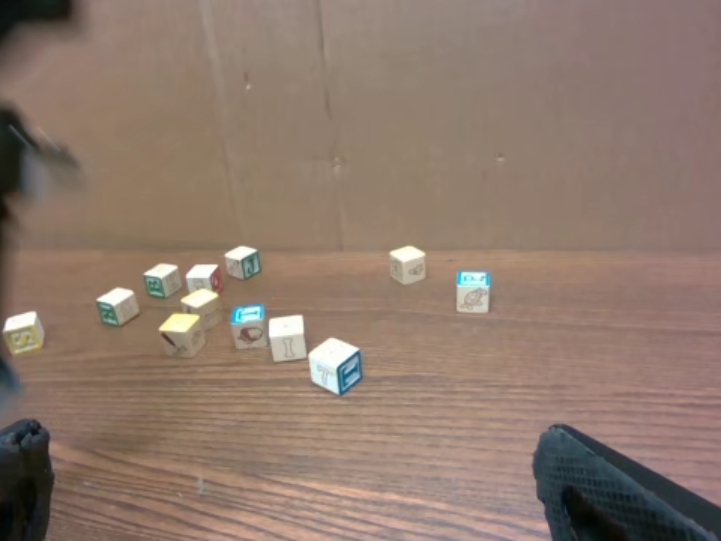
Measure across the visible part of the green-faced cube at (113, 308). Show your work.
True span ≈ 4.5 cm
Opposite edges: (99, 316), (135, 298)
Apparent span = √((135 − 99)² + (316 − 298)²) = 40 px
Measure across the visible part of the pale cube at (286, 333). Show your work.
True span ≈ 3.8 cm
Opposite edges: (284, 318), (290, 359)
Apparent span = √((290 − 284)² + (359 − 318)²) = 41 px
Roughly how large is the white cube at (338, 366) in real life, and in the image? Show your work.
True span ≈ 4.5 cm
Opposite edges: (311, 353), (361, 378)
Apparent span = √((361 − 311)² + (378 − 353)²) = 56 px
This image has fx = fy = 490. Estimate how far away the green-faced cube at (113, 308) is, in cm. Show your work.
Depth = focal length × true span ÷ apparent span = 490 × 4.5 ÷ 40 = 55.1 cm
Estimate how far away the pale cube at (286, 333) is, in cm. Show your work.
Depth = focal length × true span ÷ apparent span = 490 × 3.8 ÷ 41 = 45.4 cm
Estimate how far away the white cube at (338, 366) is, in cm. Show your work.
Depth = focal length × true span ÷ apparent span = 490 × 4.5 ÷ 56 = 39.4 cm
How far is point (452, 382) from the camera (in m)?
0.39
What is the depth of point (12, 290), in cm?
67.6
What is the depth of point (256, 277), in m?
0.61
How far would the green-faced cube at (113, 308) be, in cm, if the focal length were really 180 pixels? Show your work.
Depth = focal length × true span ÷ apparent span = 180 × 4.5 ÷ 40 = 20.2 cm
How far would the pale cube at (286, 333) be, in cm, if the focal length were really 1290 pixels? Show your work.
Depth = focal length × true span ÷ apparent span = 1290 × 3.8 ÷ 41 = 119.6 cm
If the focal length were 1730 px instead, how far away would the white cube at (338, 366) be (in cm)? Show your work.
Depth = focal length × true span ÷ apparent span = 1730 × 4.5 ÷ 56 = 139.0 cm
